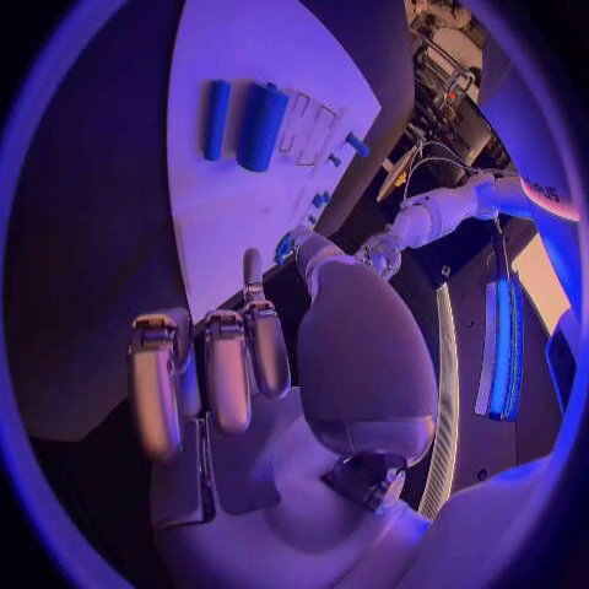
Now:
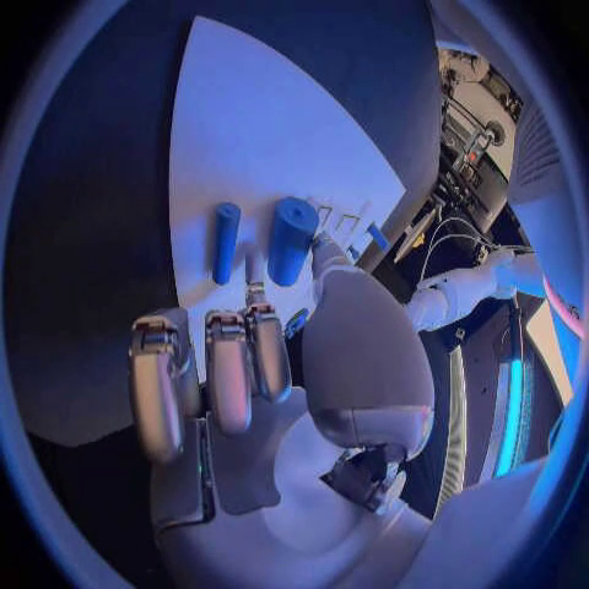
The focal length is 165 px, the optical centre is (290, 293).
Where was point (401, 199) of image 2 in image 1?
[378, 116]
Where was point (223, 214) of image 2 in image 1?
[217, 83]
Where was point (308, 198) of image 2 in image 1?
[287, 86]
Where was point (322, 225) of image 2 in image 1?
[300, 115]
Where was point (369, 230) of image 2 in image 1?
[349, 138]
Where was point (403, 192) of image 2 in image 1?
[379, 108]
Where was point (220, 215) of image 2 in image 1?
[213, 84]
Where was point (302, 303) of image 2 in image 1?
[289, 221]
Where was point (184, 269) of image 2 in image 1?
[176, 150]
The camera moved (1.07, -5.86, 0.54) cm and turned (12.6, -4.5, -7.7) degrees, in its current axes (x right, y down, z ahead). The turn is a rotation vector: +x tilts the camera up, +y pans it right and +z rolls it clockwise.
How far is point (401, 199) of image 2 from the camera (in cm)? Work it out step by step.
Match in image 1: (378, 116)
Lens distortion: too large to triangulate
Depth: about 30.1 cm
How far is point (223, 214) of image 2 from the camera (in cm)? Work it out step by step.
Match in image 1: (217, 83)
Lens distortion: too large to triangulate
Depth: about 8.5 cm
